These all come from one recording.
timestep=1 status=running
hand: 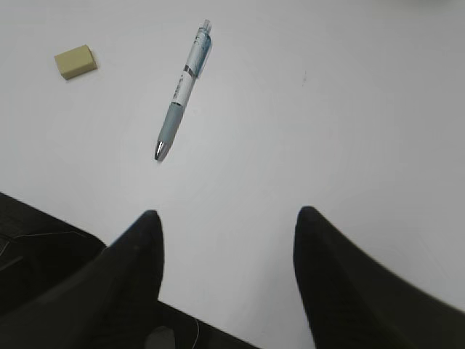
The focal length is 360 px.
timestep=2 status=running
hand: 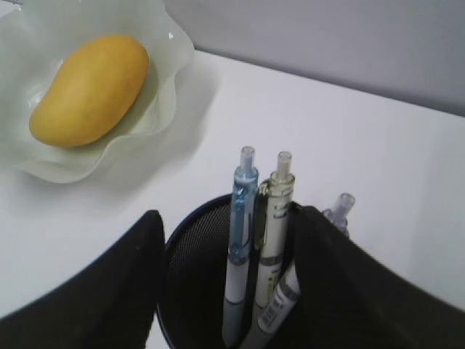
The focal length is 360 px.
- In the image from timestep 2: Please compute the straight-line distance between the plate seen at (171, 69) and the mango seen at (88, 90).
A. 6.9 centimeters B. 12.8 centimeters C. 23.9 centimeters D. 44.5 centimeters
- A. 6.9 centimeters
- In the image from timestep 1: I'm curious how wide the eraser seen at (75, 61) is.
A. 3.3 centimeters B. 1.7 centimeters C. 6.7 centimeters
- A. 3.3 centimeters
